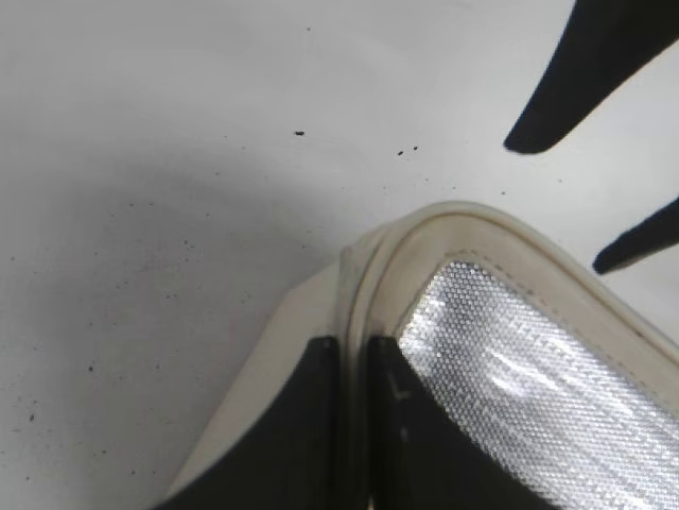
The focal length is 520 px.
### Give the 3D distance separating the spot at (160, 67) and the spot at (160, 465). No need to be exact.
About 203 millimeters apart.

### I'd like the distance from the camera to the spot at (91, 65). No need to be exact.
Its depth is about 276 millimeters.

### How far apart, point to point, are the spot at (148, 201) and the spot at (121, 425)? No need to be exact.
roughly 110 millimeters

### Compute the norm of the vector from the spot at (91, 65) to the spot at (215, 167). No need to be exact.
That's roughly 83 millimeters.

